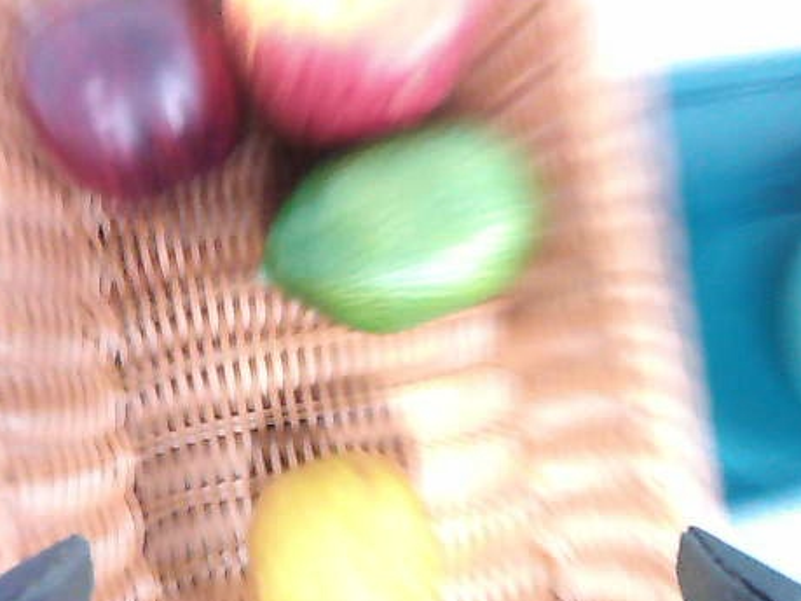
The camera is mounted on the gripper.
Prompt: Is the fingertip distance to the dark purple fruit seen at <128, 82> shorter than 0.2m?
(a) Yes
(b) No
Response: (a) Yes

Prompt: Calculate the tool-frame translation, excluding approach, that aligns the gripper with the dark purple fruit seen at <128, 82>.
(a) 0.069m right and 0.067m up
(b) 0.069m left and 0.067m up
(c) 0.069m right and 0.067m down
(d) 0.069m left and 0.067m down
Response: (b) 0.069m left and 0.067m up

